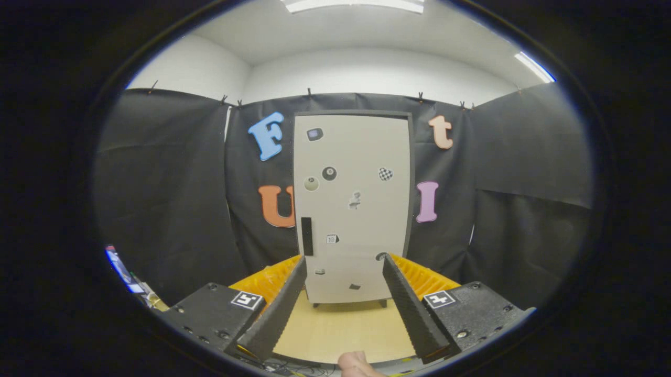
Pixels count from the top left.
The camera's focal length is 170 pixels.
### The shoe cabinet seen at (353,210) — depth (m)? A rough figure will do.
0.50 m

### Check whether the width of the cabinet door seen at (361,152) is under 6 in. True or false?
false

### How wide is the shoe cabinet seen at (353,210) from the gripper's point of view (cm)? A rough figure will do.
36 cm

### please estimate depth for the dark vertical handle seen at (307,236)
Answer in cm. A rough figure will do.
51 cm

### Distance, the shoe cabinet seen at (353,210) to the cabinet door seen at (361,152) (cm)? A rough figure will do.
20 cm

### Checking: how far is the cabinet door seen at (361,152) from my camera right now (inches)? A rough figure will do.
19 in

